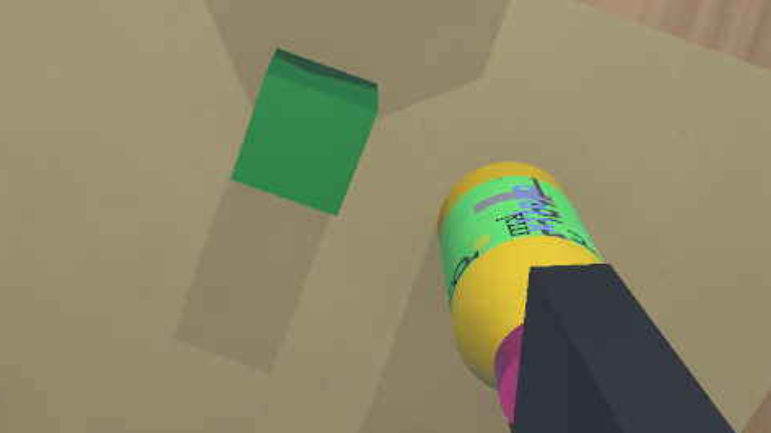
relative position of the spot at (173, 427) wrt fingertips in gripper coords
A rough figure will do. left by 28 millimetres, down by 175 millimetres, forward by 220 millimetres
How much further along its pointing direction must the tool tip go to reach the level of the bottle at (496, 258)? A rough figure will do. approximately 139 millimetres
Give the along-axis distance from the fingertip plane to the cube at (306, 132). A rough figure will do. approximately 184 millimetres
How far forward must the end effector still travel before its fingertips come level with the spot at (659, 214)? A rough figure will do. approximately 204 millimetres
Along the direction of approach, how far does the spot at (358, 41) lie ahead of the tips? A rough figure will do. approximately 219 millimetres
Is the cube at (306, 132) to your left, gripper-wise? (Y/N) N
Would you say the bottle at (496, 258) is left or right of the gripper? right
